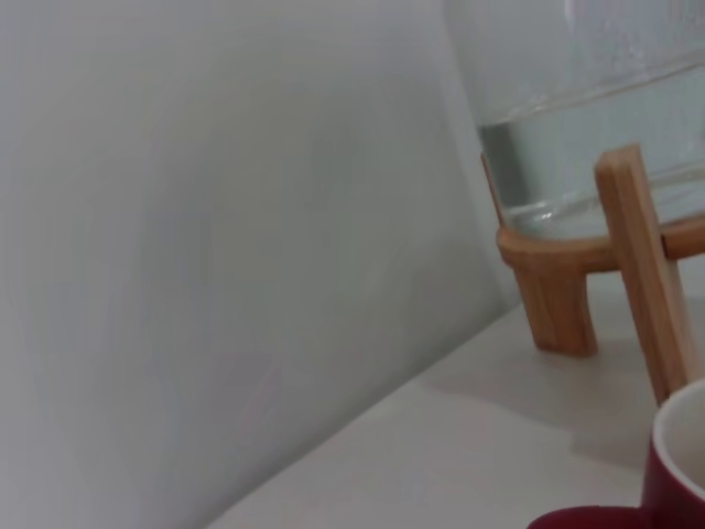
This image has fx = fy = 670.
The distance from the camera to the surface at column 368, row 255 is 18.7 in.
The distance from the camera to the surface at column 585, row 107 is 11.6 in.
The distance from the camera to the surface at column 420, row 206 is 19.8 in.
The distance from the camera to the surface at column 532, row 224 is 13.2 in.
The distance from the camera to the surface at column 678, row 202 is 11.6 in.
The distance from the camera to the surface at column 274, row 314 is 17.0 in.
